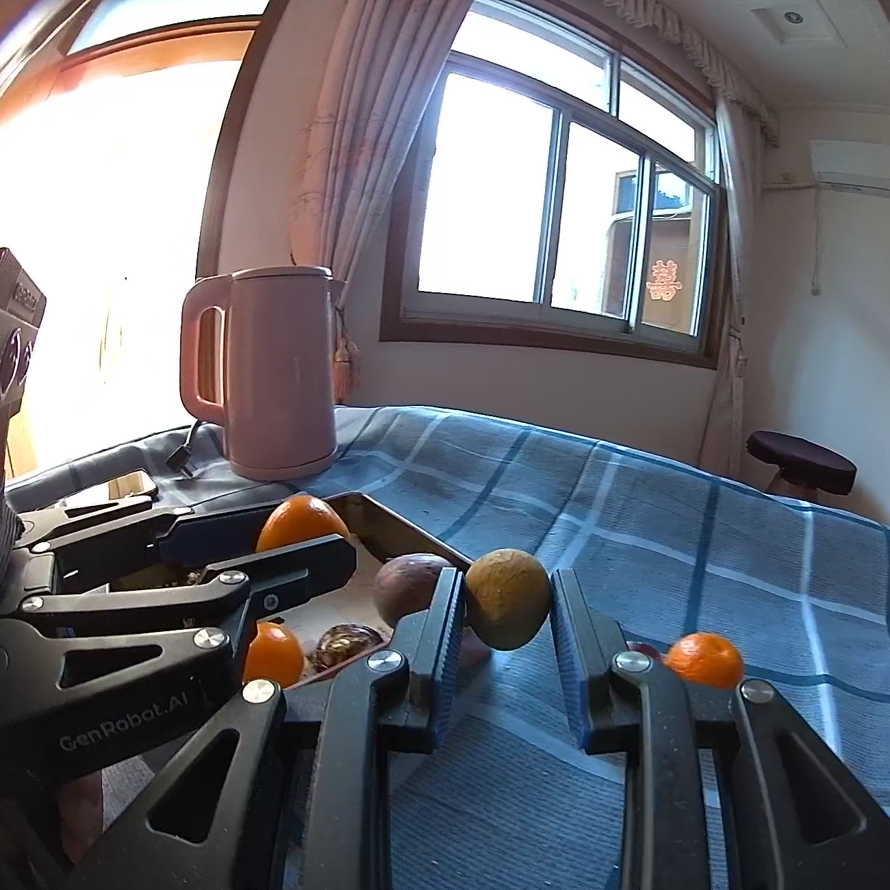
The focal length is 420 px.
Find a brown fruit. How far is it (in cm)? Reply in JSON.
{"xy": [507, 585], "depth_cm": 10.7}
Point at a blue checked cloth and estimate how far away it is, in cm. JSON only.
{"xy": [671, 548], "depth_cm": 32.6}
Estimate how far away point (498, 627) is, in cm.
10.4
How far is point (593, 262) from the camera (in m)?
1.565
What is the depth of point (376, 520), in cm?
29.1
